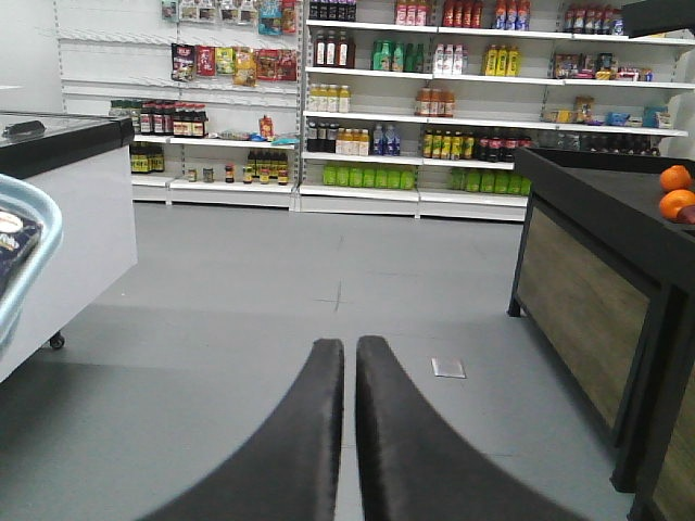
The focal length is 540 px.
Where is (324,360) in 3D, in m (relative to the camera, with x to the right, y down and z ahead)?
(-0.004, 0.023, 0.104)

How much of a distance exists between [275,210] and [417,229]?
3.514 ft

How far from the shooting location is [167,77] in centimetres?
409.8

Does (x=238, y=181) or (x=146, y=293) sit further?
(x=238, y=181)

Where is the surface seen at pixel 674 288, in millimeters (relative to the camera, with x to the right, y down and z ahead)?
(748, 103, 1218)

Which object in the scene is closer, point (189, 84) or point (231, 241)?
point (231, 241)

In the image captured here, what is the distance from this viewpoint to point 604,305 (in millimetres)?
1564

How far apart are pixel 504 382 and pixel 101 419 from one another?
132.6cm

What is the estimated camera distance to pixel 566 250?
1.865 m

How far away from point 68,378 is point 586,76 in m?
3.702

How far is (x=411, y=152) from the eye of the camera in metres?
4.186

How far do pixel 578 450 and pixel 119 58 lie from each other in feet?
12.979

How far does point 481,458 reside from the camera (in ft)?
0.235

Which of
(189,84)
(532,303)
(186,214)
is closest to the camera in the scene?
(532,303)

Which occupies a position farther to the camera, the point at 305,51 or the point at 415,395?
the point at 305,51

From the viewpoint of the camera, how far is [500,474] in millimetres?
68

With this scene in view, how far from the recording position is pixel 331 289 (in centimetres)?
263.5

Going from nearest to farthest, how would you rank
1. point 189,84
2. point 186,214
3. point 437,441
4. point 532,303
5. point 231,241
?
point 437,441
point 532,303
point 231,241
point 186,214
point 189,84

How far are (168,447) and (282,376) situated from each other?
473mm

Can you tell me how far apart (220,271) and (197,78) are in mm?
1929

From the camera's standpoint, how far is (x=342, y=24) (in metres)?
3.701

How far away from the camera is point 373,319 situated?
234.7 cm

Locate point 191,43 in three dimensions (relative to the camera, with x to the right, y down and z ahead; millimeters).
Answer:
(-1118, -1472, 4014)
